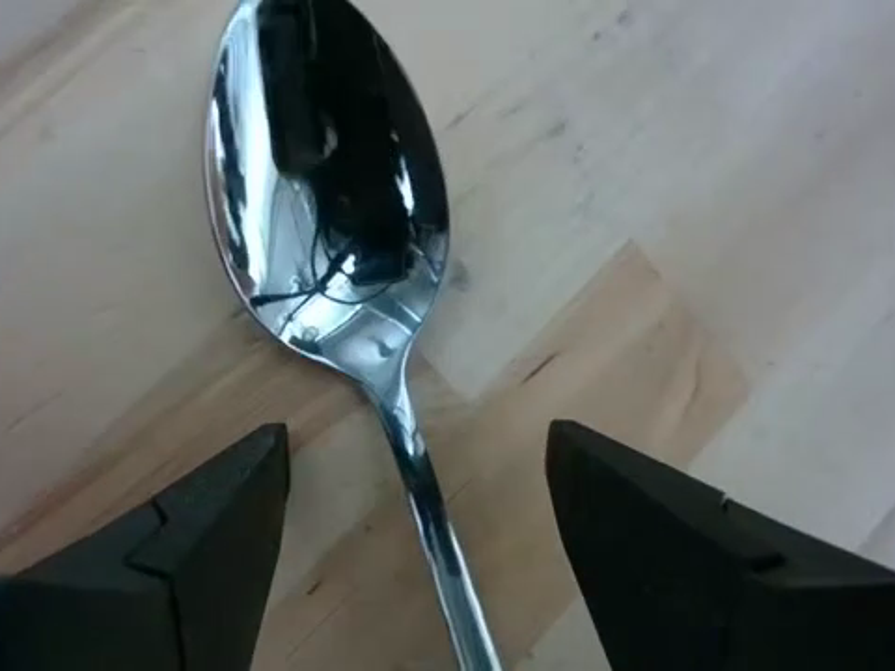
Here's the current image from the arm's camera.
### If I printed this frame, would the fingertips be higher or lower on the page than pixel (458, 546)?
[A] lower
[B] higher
B

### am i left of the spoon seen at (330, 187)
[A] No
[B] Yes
A

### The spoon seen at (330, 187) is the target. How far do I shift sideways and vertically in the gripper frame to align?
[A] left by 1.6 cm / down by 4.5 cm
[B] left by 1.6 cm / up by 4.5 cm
B

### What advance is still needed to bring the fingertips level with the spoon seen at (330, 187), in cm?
0.6 cm.

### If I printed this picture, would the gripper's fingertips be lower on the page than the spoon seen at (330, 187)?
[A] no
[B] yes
B

